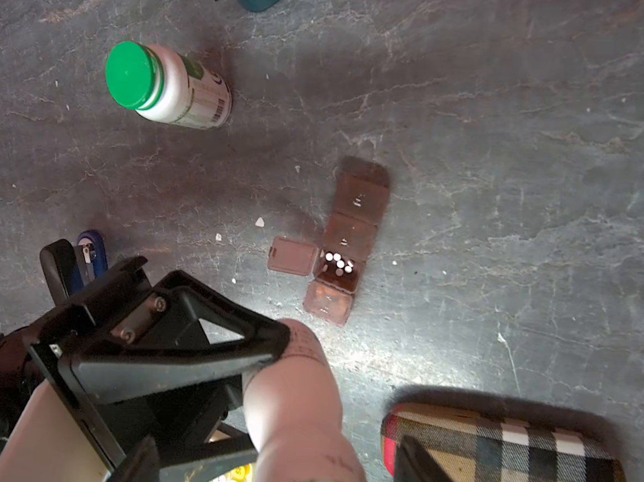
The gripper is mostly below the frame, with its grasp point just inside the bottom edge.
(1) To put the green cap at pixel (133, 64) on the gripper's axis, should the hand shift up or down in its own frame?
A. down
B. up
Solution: B
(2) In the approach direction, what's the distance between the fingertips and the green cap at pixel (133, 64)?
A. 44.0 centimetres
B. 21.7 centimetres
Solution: B
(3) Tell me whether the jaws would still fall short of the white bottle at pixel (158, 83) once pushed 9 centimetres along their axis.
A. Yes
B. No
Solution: A
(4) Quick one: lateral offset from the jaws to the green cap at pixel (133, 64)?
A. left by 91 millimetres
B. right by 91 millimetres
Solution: A
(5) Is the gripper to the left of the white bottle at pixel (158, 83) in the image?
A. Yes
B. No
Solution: B
